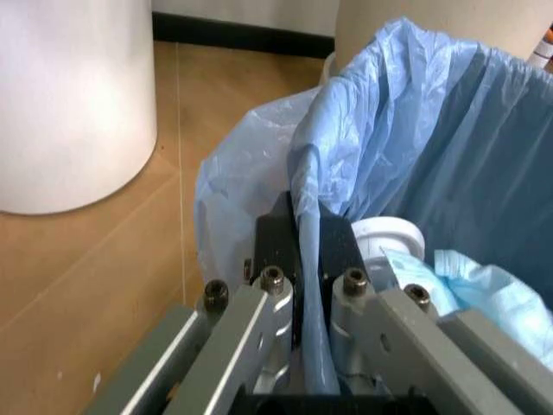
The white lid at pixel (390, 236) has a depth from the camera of 206 millimeters.
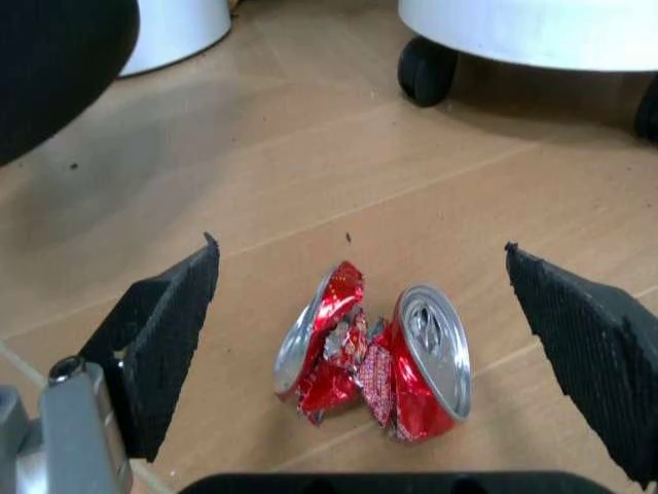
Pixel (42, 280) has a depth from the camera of 290 millimeters.
